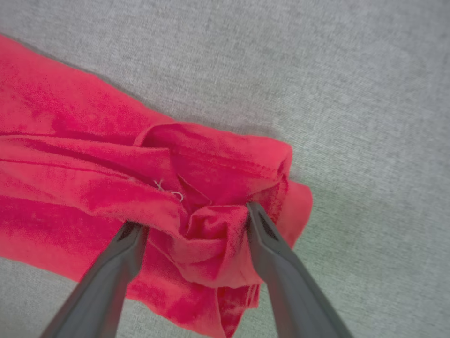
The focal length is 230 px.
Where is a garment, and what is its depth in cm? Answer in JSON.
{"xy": [36, 158], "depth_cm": 11.7}
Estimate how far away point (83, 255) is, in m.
0.123
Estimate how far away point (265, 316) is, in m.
0.128
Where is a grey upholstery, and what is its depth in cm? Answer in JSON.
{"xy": [353, 78], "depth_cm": 12.0}
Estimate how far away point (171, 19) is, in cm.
12.4
